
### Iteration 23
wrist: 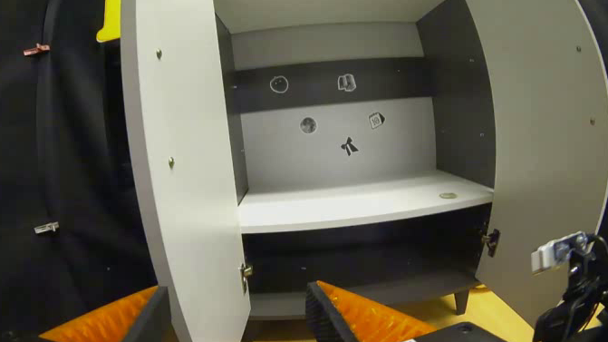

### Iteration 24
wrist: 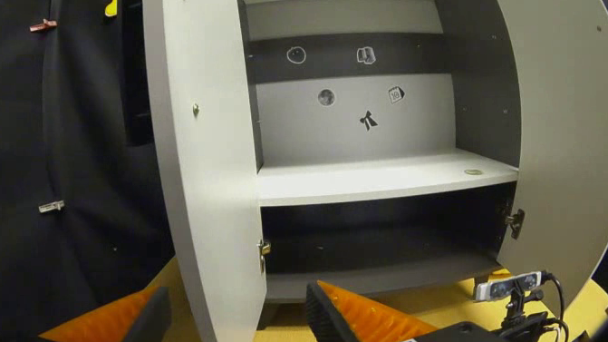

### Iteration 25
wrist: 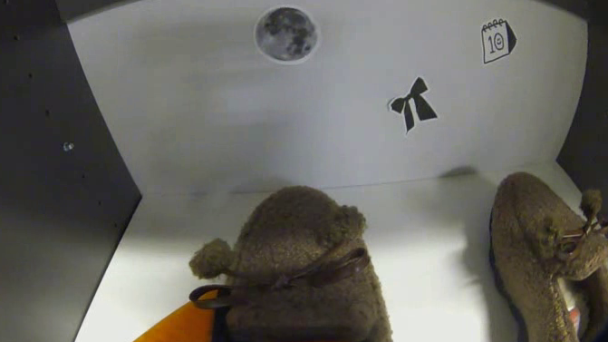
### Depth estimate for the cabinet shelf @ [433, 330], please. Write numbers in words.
sixteen centimetres

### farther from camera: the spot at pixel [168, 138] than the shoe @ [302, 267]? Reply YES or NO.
YES

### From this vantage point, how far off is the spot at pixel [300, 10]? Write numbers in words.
fifteen centimetres

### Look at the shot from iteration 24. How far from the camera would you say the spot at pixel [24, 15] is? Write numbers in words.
forty-seven centimetres

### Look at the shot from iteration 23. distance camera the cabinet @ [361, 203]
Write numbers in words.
fifty-one centimetres

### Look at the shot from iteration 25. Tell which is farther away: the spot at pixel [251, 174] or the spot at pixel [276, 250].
the spot at pixel [251, 174]

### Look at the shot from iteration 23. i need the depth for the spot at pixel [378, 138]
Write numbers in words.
seventy-one centimetres

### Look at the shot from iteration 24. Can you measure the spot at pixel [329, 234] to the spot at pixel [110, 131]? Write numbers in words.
seventy-six centimetres

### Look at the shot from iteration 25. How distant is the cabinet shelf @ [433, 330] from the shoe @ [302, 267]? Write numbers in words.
thirteen centimetres

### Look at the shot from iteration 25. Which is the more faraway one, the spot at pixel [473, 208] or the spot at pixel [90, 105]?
the spot at pixel [473, 208]

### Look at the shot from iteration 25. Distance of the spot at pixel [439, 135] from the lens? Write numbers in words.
twenty-three centimetres

